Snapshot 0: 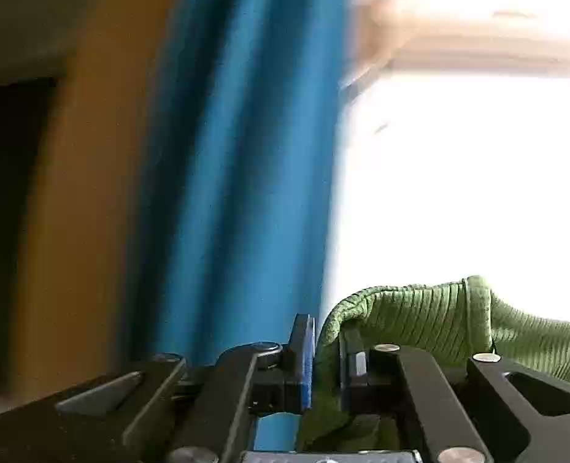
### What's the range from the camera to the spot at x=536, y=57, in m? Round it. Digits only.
1.21

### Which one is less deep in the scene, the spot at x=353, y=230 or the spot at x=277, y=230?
spot at x=277, y=230

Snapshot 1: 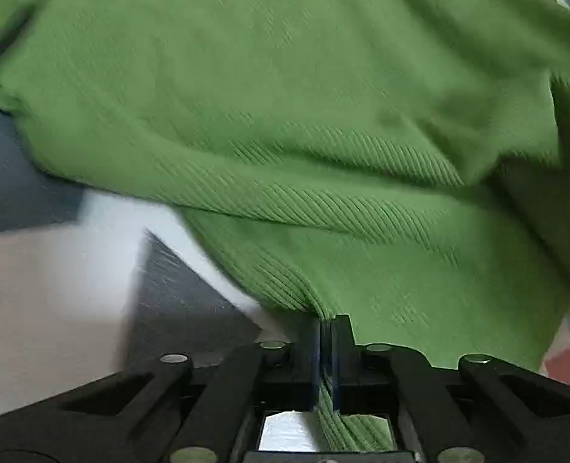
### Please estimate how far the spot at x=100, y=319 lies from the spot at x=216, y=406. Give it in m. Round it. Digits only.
0.10

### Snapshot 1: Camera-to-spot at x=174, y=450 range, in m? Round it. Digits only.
0.06

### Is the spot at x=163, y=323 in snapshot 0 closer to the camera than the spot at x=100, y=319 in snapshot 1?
No.

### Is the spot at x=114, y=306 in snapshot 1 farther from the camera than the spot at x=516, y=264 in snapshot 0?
No.

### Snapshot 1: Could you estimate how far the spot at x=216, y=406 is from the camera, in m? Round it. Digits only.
0.08

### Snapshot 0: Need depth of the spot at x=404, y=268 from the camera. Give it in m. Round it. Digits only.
1.19

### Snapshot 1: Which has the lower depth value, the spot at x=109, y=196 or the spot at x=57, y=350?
spot at x=57, y=350

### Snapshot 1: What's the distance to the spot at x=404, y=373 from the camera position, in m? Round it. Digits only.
0.09

